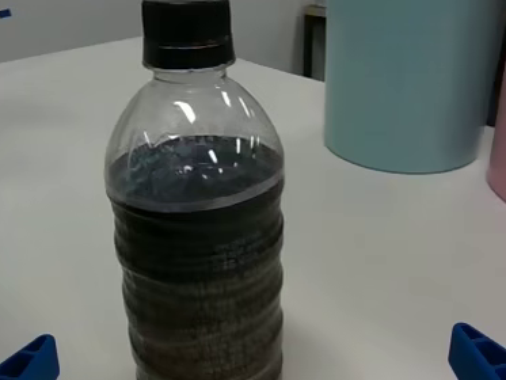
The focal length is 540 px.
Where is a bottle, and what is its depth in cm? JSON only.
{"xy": [196, 224], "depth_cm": 18.0}
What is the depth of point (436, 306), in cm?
31.5
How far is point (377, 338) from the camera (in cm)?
29.2
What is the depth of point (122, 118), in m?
0.192
